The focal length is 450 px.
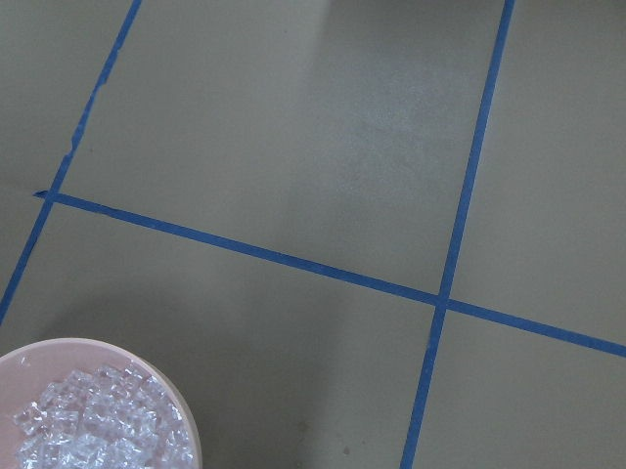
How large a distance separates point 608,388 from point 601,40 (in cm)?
36.0

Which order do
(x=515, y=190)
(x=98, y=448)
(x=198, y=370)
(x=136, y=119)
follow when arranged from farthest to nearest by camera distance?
1. (x=136, y=119)
2. (x=515, y=190)
3. (x=198, y=370)
4. (x=98, y=448)

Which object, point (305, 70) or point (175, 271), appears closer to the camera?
point (175, 271)

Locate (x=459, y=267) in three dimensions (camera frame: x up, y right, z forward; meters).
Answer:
(-0.033, 0.138, 0.431)

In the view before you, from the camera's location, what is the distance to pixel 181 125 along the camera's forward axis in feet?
1.558

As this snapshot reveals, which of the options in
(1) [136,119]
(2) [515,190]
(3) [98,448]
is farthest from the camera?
(1) [136,119]

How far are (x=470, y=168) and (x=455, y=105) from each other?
72 mm

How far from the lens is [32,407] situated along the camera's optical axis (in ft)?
1.243

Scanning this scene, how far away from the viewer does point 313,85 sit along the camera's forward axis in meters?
0.482

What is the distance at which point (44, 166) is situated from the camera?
0.468m

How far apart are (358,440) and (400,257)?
16.9 centimetres

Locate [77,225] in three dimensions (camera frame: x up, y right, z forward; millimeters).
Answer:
(8, -236, 452)

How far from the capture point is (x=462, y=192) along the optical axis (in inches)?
17.67

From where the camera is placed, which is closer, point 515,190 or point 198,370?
point 198,370

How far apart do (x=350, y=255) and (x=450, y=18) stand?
0.289 meters

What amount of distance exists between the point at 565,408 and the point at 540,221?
172 mm

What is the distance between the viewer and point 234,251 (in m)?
0.441

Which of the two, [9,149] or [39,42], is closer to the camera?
[9,149]

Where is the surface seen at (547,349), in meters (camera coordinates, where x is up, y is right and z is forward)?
(-0.106, 0.212, 0.412)

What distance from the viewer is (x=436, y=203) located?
447mm

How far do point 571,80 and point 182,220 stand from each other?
1.409 ft

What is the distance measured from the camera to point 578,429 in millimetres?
395

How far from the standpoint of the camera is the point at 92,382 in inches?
15.12
